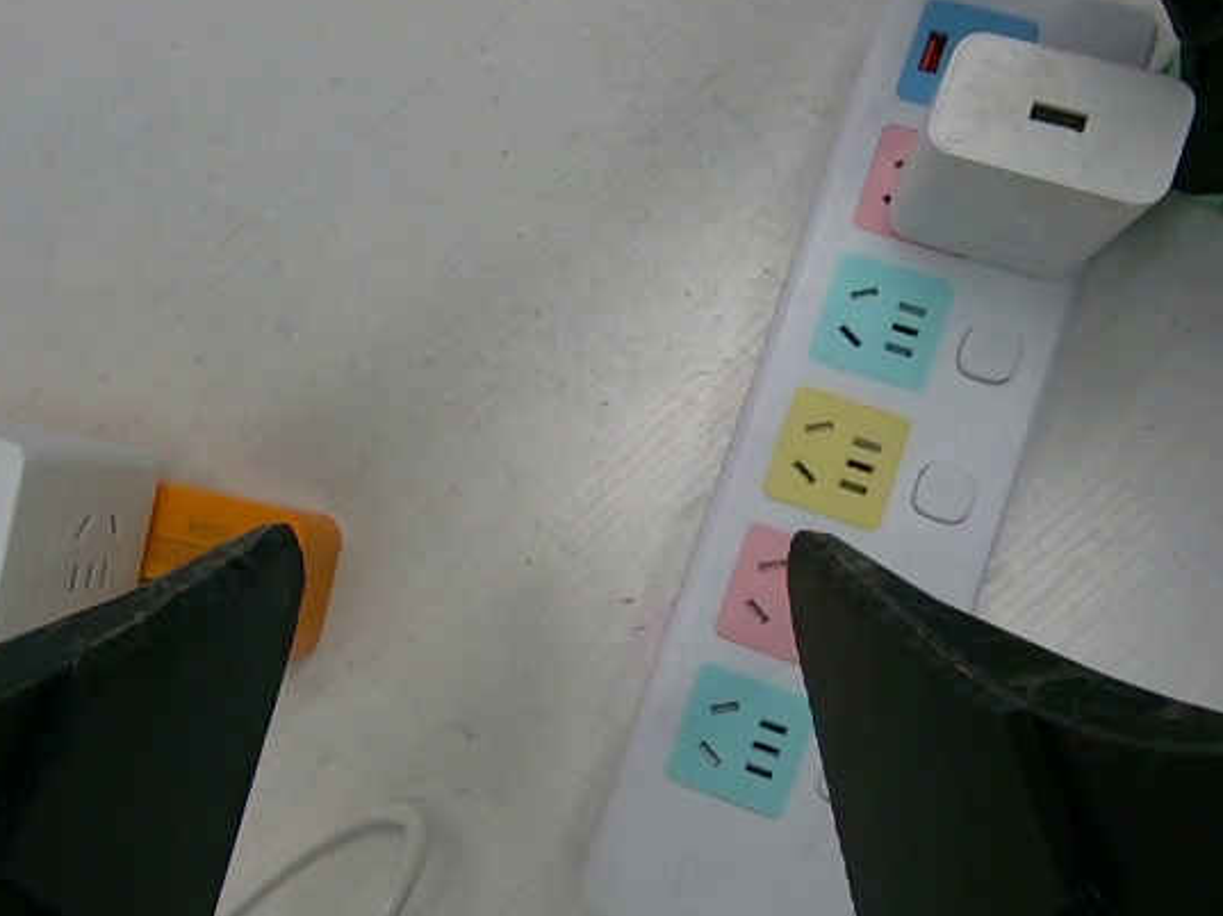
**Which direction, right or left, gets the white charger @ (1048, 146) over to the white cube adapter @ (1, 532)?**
Left

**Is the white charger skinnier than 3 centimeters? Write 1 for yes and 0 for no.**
0

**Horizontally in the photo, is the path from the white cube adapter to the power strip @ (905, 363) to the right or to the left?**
Right

